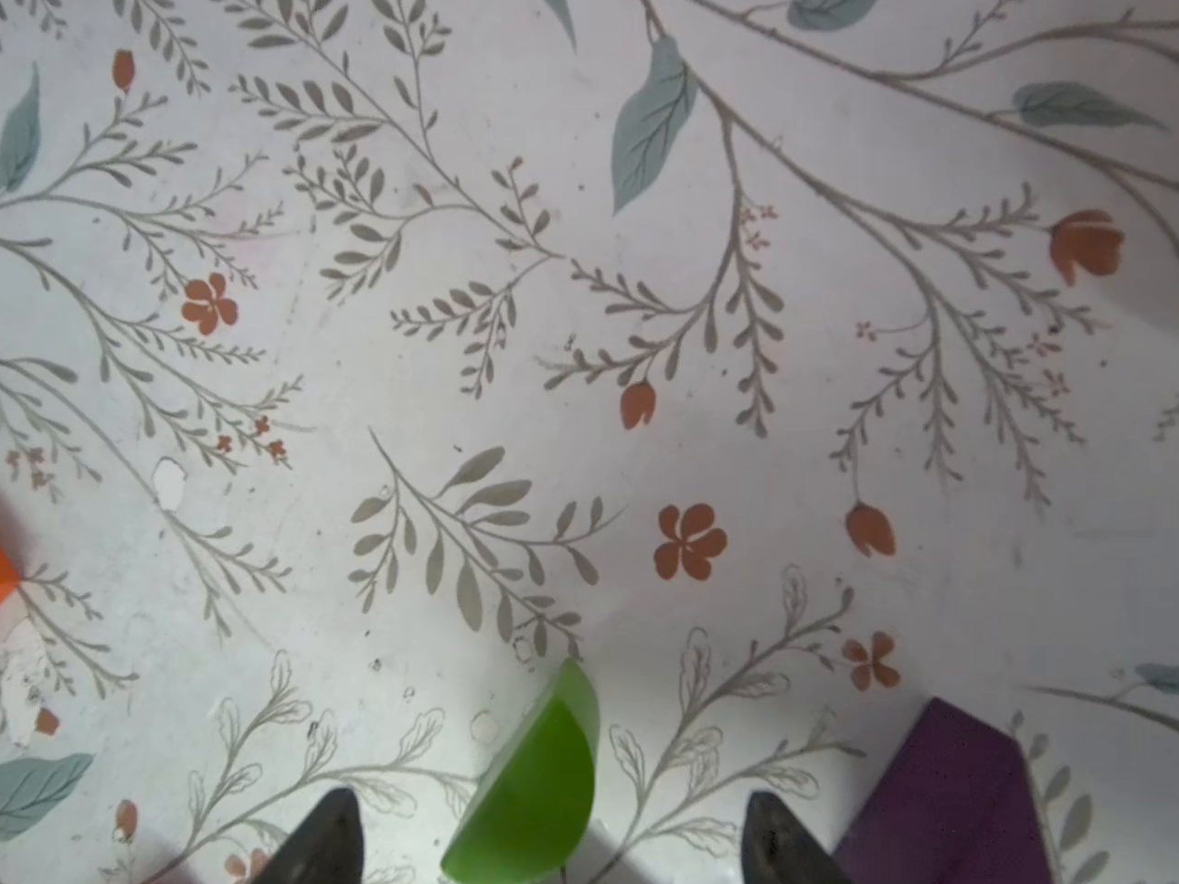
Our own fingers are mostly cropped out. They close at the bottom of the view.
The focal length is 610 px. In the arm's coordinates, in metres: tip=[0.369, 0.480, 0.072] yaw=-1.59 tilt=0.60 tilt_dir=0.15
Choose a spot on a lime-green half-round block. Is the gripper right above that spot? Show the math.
Lime-green half-round block: at (532, 798)
Spot straight below the gripper: (565, 798)
Error right in the image ≈ -0.006 m
Error up in the image ≈ -0.001 m
Image right, in the arm's axes = (cos(yaw), sin(yaw)) = (cos(-1.59), sin(-1.59)) = (-0.019, -1.000)
Image up, in the arm's axes = (-sin(yaw), cos(yaw)) = (1.000, -0.019)
Move = error right · image right + error up · image up = -0.006 · (-0.019, -1.000) + (-0.001) · (1.000, -0.019) = (-0.001, 0.006) m
New position = tip + move = (0.369, 0.480) + (-0.001, 0.006) = (0.368, 0.486) m
Distance to move = √((-0.001)² + 0.006²) = 0.006 m
Lined up (within 0.02 m)? 0.006 < 0.02, so yes
